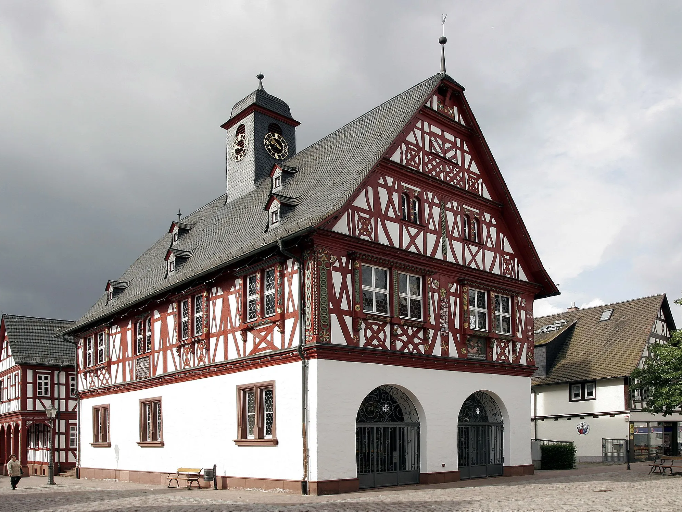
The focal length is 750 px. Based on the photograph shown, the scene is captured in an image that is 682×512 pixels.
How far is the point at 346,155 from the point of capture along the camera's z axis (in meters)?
23.6

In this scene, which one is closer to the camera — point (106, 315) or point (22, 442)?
point (106, 315)

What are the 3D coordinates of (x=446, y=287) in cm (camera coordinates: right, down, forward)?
(323, 97, 2278)

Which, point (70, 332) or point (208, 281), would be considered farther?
point (70, 332)

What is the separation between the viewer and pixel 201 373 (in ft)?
75.5

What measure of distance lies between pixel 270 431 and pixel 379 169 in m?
7.88

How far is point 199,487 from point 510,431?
9.98 metres

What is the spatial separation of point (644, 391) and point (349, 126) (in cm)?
2199

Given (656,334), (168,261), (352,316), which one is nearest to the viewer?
(352,316)

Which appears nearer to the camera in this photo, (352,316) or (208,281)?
(352,316)

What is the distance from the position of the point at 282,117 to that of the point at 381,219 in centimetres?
1273

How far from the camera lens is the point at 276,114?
105 feet

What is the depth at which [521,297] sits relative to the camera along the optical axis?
1020 inches

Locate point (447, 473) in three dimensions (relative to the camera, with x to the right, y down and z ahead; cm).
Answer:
(308, 628, 2158)

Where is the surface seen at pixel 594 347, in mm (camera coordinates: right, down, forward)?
(13239, 4788, 39063)

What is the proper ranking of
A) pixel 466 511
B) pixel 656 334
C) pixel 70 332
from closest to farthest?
1. pixel 466 511
2. pixel 70 332
3. pixel 656 334

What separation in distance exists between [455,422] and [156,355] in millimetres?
10750

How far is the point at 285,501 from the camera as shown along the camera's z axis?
16844mm

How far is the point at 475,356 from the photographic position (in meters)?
23.3

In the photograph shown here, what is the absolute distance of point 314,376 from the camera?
60.6 feet

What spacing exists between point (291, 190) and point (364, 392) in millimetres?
7658

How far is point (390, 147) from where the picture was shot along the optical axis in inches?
845

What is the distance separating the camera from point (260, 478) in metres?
19.8
